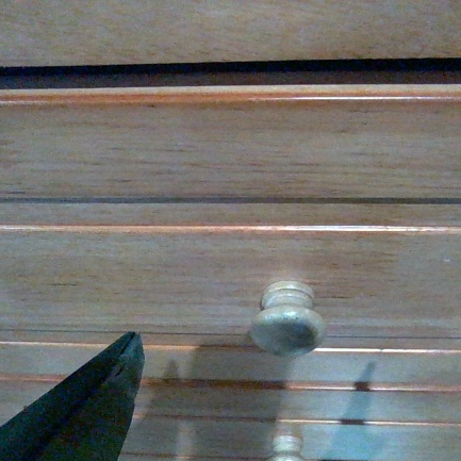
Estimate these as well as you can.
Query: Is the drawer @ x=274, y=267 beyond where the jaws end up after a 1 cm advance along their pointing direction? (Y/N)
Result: Y
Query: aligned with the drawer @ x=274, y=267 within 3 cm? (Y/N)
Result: Y
